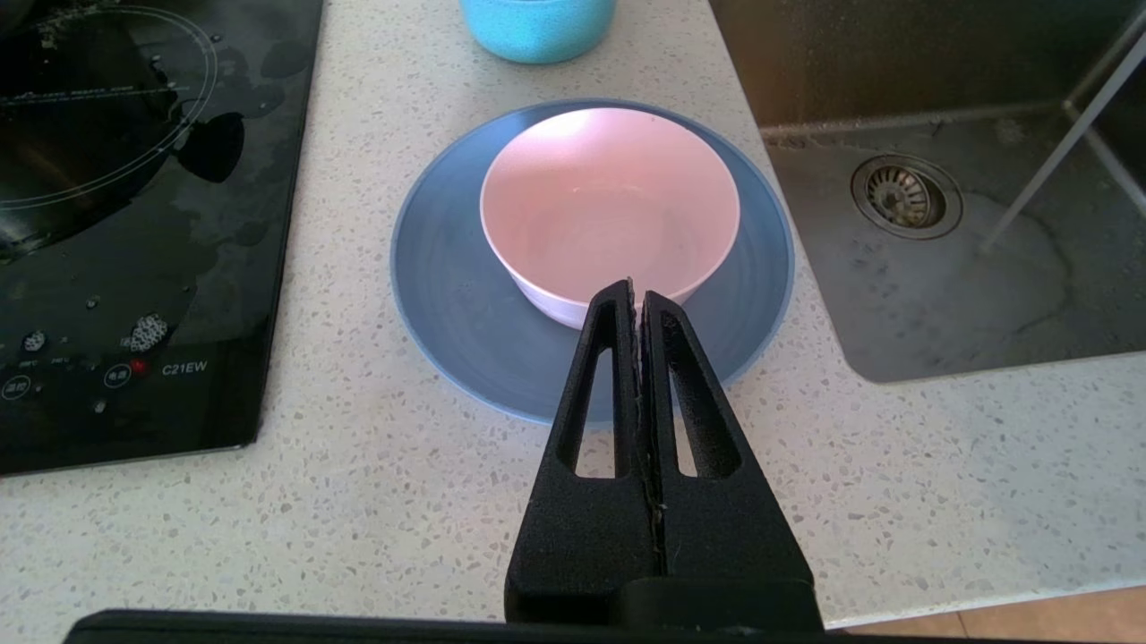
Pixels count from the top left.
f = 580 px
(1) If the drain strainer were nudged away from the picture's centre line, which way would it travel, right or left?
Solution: right
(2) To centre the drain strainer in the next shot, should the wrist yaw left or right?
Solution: right
